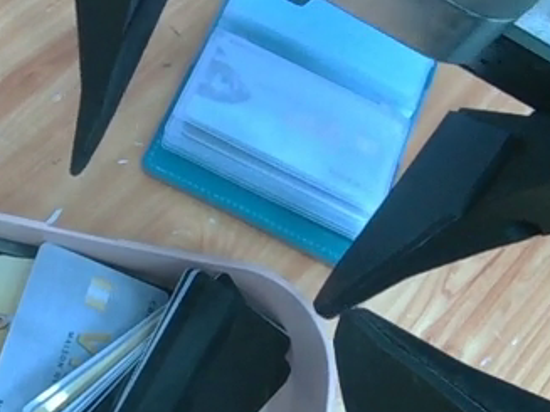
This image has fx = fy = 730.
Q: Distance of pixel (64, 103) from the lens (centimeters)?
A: About 30.5 cm.
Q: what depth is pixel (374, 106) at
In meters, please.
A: Maybe 0.337 m.
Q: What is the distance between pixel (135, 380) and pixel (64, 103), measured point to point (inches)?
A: Best guess: 5.1 in.
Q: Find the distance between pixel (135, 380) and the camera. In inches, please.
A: Estimated at 9.4 in.
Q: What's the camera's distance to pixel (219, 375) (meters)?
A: It's 0.260 m away.
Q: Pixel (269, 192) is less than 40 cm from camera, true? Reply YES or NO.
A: YES
